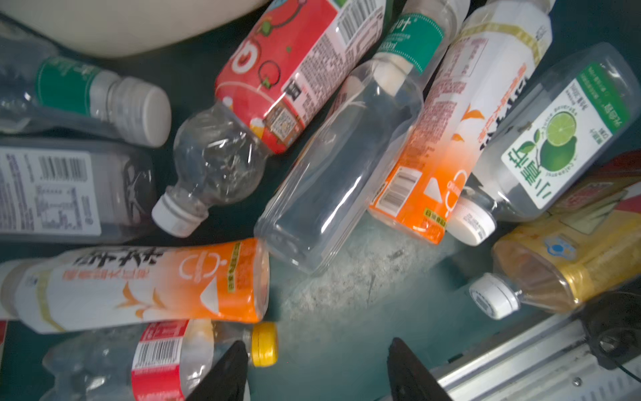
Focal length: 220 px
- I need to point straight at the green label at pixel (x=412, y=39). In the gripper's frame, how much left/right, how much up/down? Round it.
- Right by 6 cm; up by 12 cm.
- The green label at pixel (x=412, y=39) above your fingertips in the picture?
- Yes.
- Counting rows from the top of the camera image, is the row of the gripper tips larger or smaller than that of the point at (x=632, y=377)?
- Smaller.
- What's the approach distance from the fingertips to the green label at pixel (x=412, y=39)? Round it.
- 11 cm.
